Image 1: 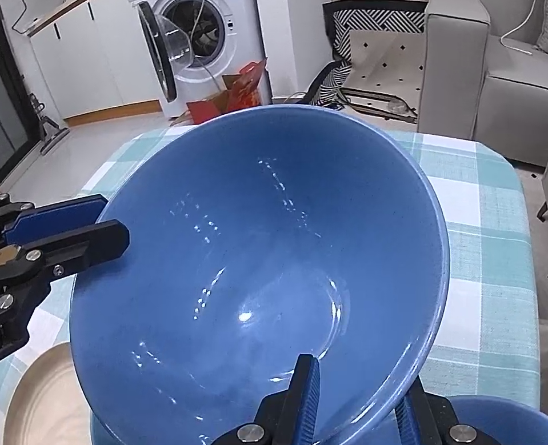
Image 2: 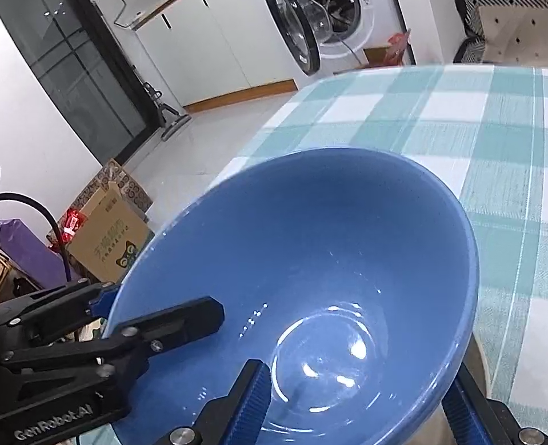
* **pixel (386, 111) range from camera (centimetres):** 41.5
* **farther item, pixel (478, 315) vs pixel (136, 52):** pixel (136, 52)
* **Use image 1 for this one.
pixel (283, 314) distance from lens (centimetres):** 18.0
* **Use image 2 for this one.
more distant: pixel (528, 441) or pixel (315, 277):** pixel (315, 277)
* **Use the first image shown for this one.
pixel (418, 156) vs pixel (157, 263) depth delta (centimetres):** 24.5
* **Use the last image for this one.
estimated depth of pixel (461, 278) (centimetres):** 9.7
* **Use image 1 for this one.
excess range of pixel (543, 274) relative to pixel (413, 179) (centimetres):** 57.4
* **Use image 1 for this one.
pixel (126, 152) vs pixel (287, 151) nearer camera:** pixel (287, 151)
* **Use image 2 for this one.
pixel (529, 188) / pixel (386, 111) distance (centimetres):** 22.1
